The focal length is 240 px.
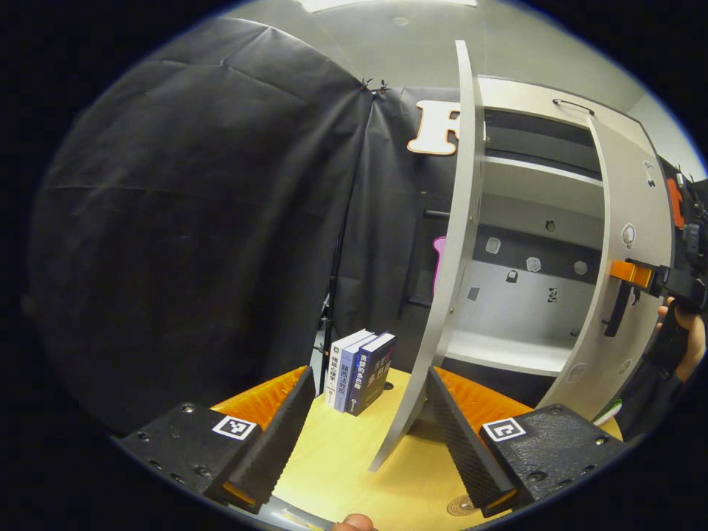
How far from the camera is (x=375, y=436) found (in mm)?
489

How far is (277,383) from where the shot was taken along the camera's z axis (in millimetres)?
112

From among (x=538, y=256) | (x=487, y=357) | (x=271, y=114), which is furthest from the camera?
(x=538, y=256)

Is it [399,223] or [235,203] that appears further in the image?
[399,223]

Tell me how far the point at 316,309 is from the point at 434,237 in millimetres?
449

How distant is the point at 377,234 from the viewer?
762 mm

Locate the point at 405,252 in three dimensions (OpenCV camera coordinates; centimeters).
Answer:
(16.7, -4.8, 75.3)

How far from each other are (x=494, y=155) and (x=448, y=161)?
0.155m

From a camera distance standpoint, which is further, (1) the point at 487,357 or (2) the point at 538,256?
(2) the point at 538,256

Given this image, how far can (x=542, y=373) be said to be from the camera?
27.8cm

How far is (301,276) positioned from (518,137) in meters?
0.772

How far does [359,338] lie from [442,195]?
54.6cm

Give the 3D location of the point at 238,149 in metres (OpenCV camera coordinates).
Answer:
(-0.257, -0.285, 0.410)

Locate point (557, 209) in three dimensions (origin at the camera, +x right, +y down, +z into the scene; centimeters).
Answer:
(58.3, -19.0, 47.5)

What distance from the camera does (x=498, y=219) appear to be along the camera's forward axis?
57.5cm

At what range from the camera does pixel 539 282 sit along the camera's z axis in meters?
0.508

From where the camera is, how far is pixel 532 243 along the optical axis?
0.522 m

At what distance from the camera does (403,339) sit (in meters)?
0.782

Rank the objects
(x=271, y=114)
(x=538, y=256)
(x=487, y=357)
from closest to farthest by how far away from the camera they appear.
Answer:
1. (x=487, y=357)
2. (x=271, y=114)
3. (x=538, y=256)

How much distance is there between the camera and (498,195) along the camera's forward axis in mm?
557

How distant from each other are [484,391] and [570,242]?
0.677 metres

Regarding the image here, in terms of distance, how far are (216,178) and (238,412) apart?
0.488 meters

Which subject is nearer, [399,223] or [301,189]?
[301,189]
